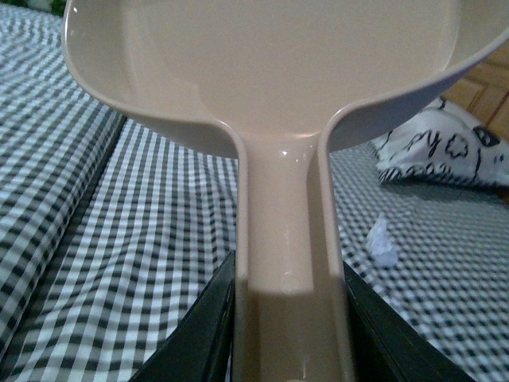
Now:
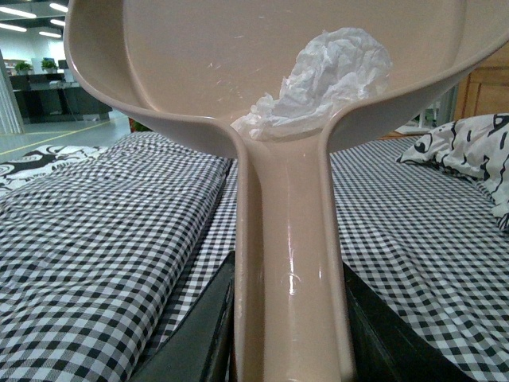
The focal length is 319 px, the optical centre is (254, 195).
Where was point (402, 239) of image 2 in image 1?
hidden
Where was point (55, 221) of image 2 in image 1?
out of view
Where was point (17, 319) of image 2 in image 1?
out of view
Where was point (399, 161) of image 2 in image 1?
hidden
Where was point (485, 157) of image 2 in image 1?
hidden
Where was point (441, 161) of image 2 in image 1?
hidden
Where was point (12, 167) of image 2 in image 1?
out of view
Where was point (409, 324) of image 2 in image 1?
hidden
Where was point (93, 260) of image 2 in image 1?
out of view
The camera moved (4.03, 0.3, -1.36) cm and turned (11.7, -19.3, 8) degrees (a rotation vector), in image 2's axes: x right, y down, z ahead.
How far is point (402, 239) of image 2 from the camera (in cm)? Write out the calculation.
Same point in image 1: hidden, so can't triangulate
Depth ≈ 64.5 cm
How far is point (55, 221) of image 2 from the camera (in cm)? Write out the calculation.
Same point in image 1: out of view, so can't triangulate
Depth ≈ 58.3 cm
